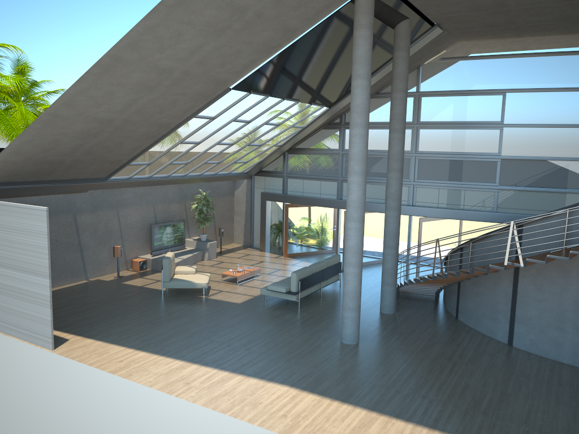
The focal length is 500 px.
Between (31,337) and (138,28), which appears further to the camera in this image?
(31,337)

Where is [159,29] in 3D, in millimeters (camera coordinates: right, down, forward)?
(-2061, -2964, 7928)

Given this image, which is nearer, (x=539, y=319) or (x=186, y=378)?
(x=186, y=378)

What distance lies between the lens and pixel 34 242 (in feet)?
31.3

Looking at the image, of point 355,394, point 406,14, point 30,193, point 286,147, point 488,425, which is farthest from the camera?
point 286,147

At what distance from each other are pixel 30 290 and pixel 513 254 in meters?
9.67

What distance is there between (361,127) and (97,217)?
884cm

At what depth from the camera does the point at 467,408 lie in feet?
25.6

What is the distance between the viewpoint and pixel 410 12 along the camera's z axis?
11051 millimetres

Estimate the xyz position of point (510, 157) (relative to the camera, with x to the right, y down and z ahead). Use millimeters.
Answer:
(6279, -1680, 14260)

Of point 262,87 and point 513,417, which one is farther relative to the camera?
point 262,87

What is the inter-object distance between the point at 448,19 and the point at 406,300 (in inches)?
281

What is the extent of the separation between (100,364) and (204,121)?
6127 mm

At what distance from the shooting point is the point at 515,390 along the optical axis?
8459mm

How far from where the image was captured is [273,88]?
12064 mm

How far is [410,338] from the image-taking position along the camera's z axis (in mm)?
10713

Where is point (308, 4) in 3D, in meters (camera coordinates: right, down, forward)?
(0.34, -3.84, 9.07)

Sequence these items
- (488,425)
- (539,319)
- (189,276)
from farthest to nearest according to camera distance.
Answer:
(189,276), (539,319), (488,425)

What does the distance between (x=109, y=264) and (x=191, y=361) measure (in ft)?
23.5

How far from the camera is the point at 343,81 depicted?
13.6m

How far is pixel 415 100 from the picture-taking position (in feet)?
50.4

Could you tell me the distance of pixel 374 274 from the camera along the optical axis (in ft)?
52.8

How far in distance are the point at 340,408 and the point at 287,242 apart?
10.7m
